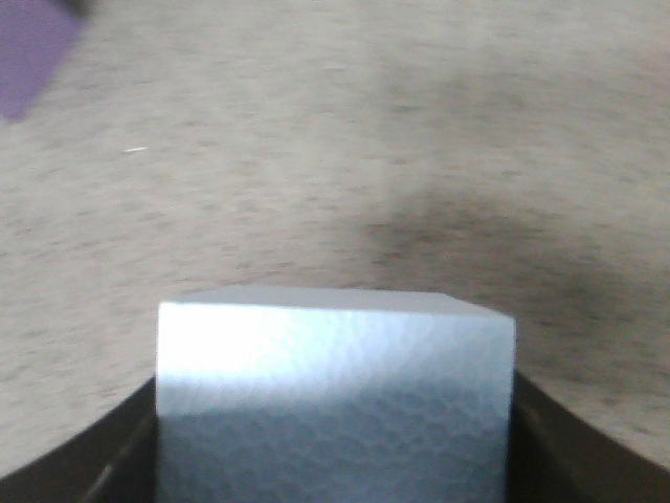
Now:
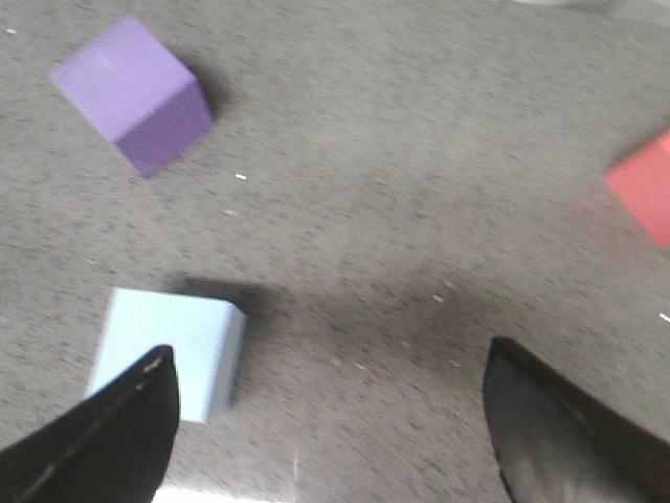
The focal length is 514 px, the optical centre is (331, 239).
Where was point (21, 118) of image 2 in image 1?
out of view
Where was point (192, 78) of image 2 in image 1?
out of view
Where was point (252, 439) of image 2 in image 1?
hidden
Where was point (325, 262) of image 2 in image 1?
[271, 200]
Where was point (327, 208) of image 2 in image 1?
[265, 120]
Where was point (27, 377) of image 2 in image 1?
out of view
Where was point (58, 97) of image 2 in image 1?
out of view
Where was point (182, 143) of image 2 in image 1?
[48, 61]
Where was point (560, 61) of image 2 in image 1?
out of view
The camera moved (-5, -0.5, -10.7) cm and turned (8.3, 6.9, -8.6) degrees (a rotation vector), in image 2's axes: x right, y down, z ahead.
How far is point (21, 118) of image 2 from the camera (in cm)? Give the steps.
Same point in image 1: out of view, so can't triangulate
Estimated depth ≈ 35.4 cm
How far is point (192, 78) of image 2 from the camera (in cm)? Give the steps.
Same point in image 1: out of view, so can't triangulate
Estimated depth ≈ 30.0 cm
